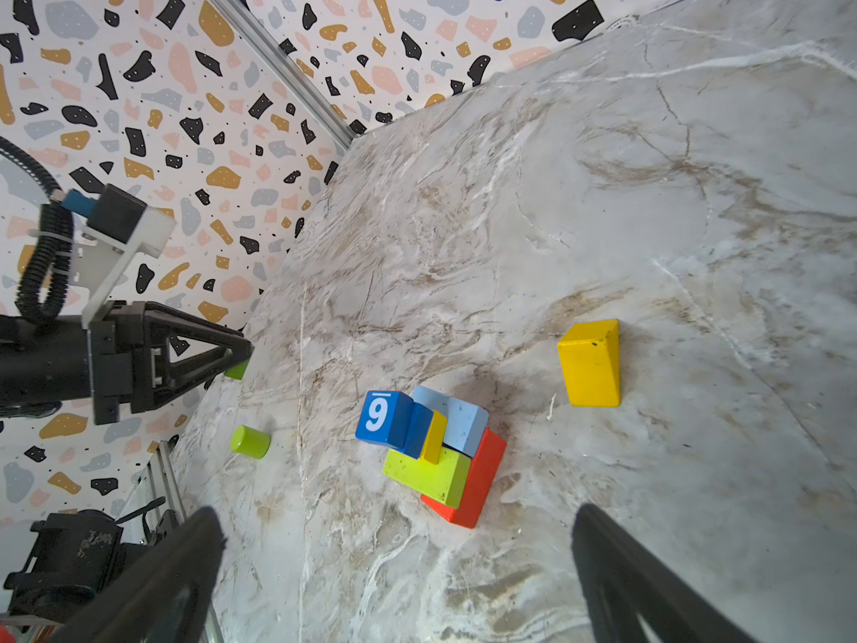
How should the gripper move sideways to line up with the light blue slab at pixel x=463, y=422: to the left or to the right? Right.
If the light blue slab at pixel x=463, y=422 marks the destination, how far should the lime slab at pixel x=426, y=473 travel left/right, up/down and forward/back as the camera sees it? 0.9 inches to the right, 1.2 inches up and 0.0 inches forward.
